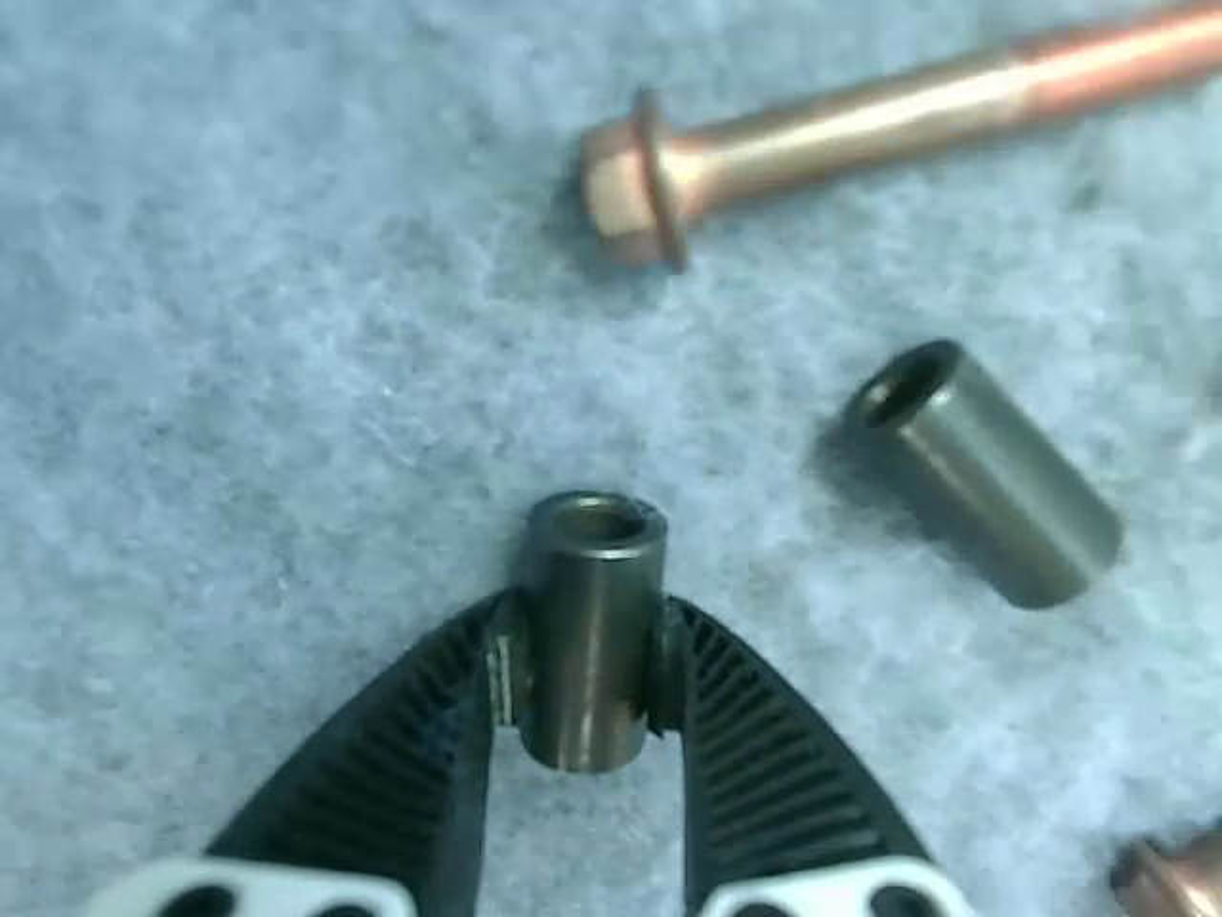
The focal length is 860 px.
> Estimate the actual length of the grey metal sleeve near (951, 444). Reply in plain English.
The longest side of the grey metal sleeve near (951, 444) is approximately 3.6cm.
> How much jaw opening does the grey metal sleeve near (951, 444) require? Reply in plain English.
The breadth of the grey metal sleeve near (951, 444) is about 1.7cm.
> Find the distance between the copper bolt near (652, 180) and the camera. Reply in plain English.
The depth of the copper bolt near (652, 180) is 8.8cm.
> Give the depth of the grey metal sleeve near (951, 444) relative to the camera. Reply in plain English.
The grey metal sleeve near (951, 444) has a depth from the camera of 9.8cm.
